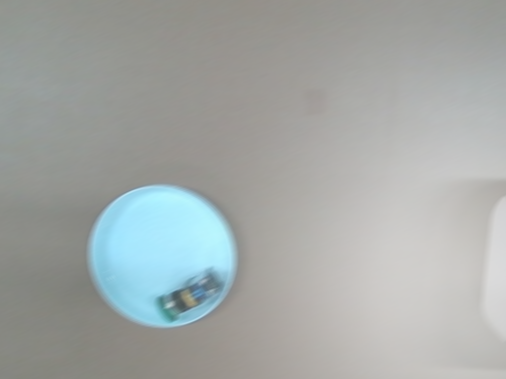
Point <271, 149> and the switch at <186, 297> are 0.212 m apart.
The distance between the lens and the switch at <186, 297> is 0.540 m.
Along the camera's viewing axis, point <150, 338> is 0.590 m out.
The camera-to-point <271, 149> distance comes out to 0.557 m.
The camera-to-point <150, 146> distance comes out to 0.565 m.
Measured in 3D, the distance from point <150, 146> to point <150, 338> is 0.258 m.
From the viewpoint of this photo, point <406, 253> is 0.560 m away.
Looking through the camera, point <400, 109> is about 0.544 m away.
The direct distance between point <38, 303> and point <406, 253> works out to 0.496 m.
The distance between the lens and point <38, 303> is 0.593 m.
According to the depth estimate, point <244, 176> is 0.562 m from the camera.
